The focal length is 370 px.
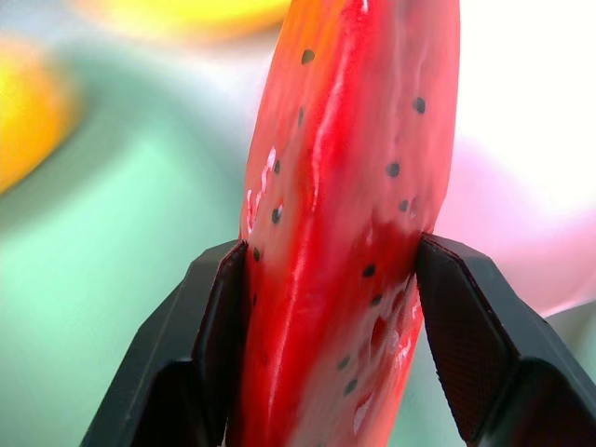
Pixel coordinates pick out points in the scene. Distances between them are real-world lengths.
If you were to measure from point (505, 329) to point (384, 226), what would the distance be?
0.027 m

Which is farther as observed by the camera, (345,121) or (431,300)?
(431,300)

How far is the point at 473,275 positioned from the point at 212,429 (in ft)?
0.185

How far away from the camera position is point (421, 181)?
0.082m

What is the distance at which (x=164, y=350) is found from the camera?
2.32 inches

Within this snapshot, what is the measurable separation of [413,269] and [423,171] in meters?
0.025

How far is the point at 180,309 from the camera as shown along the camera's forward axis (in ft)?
0.214

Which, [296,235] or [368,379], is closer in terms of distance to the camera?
[296,235]

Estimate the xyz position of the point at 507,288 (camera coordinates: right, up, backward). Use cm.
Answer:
(4.0, -1.2, -6.9)

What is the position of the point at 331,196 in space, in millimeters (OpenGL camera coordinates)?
(6, 4, -61)

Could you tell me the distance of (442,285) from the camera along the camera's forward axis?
78 millimetres

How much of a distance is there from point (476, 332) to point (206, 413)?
1.97 inches

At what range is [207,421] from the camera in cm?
6.3

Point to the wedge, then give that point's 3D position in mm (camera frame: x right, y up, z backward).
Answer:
[354, 186], at (11, 6, -64)

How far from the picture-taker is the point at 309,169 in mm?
61

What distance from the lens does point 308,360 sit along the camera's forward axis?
0.212ft

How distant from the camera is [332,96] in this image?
0.201 ft
